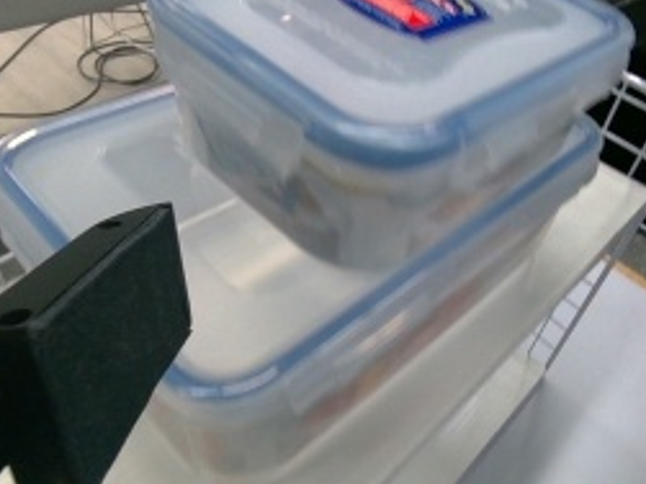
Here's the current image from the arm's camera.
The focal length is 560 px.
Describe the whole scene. Two clear plastic containers with blue-edged lids are stacked on a white surface, and the top one has a red and blue label. A black gripper part reaches in from the left. White wire mesh is visible at the right, and dark cables lie in the background at the upper left.
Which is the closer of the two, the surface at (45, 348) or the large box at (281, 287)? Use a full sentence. Comparing how far the surface at (45, 348) and the large box at (281, 287) are from the camera, the nearer is the surface at (45, 348).
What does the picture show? A slightly blurry close-up of two stacked clear plastic containers with blue-edged lids, with a black gripper part at the left.
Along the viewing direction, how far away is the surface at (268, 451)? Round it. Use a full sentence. Looking through the camera, the surface at (268, 451) is about 16 cm away.
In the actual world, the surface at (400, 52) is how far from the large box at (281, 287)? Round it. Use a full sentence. Between the surface at (400, 52) and the large box at (281, 287), the distance is 7 cm.
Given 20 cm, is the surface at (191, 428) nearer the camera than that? Yep.
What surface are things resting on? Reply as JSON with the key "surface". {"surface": "white shelf or tray"}
